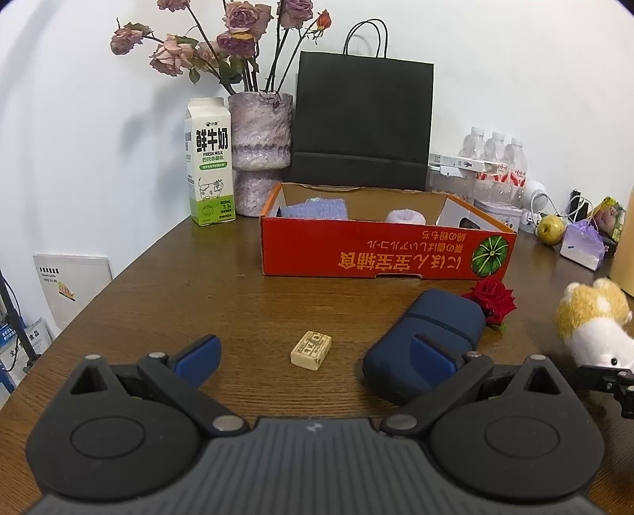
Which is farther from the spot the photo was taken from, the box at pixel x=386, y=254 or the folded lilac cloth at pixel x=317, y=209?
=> the folded lilac cloth
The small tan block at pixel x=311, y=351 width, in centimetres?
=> 2.4 centimetres
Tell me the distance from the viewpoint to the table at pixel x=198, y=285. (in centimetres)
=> 31.7 centimetres
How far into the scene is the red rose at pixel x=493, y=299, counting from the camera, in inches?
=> 10.1 inches
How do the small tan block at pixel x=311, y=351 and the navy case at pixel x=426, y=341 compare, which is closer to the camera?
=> the navy case
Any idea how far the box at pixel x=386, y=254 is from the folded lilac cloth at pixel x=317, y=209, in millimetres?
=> 143 millimetres
